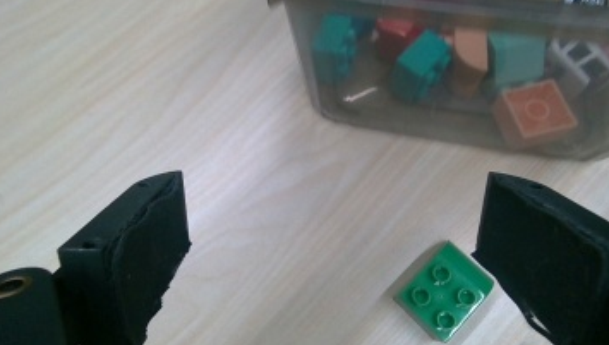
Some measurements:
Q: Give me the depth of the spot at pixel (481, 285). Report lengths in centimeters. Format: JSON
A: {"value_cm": 19.6}
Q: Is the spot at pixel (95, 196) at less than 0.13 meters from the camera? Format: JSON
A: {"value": false}
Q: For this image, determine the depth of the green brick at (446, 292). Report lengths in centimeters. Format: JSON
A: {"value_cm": 19.4}
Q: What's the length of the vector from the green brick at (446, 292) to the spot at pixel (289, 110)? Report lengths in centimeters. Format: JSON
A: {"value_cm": 15.2}
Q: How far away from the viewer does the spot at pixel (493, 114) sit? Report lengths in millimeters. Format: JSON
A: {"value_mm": 202}
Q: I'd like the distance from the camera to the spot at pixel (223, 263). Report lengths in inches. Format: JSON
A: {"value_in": 8.9}
